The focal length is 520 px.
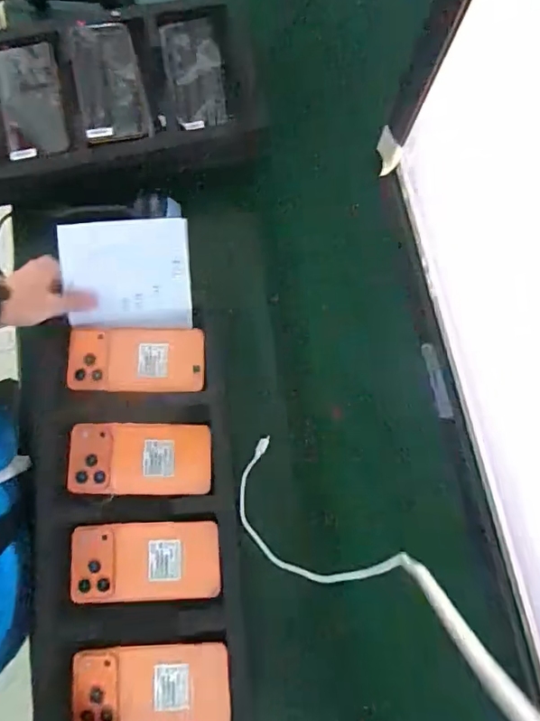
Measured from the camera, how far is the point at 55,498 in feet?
1.97

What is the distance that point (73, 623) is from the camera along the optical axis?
0.59 meters

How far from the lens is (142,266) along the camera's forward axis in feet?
1.95

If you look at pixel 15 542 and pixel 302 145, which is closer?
pixel 15 542

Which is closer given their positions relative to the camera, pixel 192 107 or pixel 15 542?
pixel 15 542

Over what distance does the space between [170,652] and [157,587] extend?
6.3 cm

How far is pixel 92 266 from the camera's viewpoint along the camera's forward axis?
0.58 meters

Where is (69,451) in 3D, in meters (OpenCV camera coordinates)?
(-0.238, 0.100, 0.603)

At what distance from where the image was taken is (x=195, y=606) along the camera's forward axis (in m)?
0.61

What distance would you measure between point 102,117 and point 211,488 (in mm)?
474

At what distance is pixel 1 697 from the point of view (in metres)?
0.70

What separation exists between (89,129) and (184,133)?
12.0 centimetres

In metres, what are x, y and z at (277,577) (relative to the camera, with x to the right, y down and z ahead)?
(0.000, 0.224, 0.608)

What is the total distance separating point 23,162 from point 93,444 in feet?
1.21

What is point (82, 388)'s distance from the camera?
612 millimetres

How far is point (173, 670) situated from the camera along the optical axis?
1.963 ft

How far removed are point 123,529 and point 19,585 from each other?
12.2 cm

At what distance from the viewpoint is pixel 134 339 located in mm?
622

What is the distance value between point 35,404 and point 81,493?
0.383ft

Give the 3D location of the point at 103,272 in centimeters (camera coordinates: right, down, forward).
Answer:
(-20.2, -10.8, 58.6)
